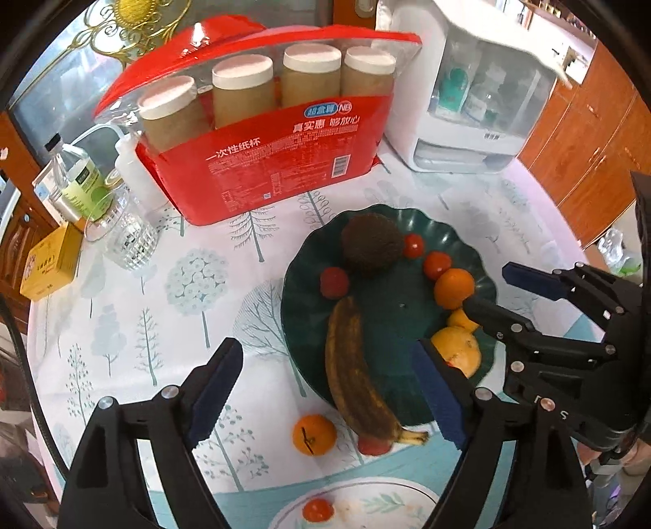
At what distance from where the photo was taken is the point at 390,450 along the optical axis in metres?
0.199

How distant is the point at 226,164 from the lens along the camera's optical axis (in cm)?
22.0

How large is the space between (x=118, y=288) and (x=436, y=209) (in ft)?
1.534

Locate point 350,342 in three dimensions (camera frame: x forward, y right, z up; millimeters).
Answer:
(209, 23, -58)

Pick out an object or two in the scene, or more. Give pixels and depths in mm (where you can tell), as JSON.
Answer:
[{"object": "red fruit", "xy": [374, 447]}, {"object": "brown banana", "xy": [354, 366], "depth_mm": 195}, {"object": "white appliance", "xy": [472, 106], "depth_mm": 253}, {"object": "green plate", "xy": [309, 261], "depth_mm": 262}, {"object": "white plate", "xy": [391, 499]}, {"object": "yellow box", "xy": [51, 261]}]

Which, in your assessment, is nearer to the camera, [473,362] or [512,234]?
[473,362]

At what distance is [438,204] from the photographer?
330 mm

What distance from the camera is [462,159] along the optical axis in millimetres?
346

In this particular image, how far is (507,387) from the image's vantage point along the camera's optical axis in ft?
0.290

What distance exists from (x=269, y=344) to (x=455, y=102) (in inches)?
17.50

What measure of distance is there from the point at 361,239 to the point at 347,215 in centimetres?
5.9

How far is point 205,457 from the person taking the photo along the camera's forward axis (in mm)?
188

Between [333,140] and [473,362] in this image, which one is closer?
[473,362]

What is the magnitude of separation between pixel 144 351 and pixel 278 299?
0.590 ft

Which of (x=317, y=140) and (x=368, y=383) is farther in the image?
(x=317, y=140)

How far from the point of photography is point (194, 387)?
2.98 inches

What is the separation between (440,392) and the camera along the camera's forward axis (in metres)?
0.081

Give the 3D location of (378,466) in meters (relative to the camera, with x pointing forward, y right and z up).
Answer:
(0.192, 0.055, -0.191)
